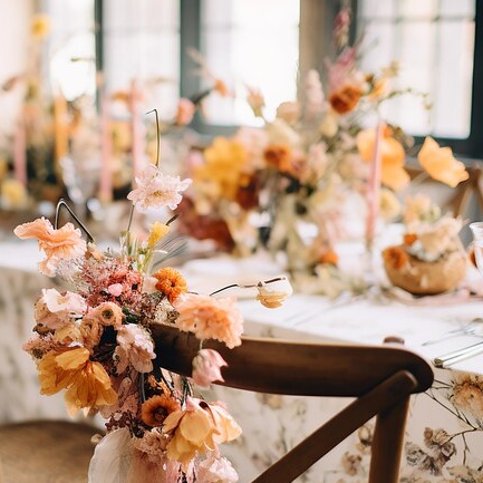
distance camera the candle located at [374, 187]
Around 291.7 cm.
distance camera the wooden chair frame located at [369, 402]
Around 194.9 cm.
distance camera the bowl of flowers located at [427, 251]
Around 279.1 cm.
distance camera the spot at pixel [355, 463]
Around 258.7 cm.
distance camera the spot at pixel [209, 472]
Around 214.0 cm.
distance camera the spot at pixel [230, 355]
Around 200.6 cm.
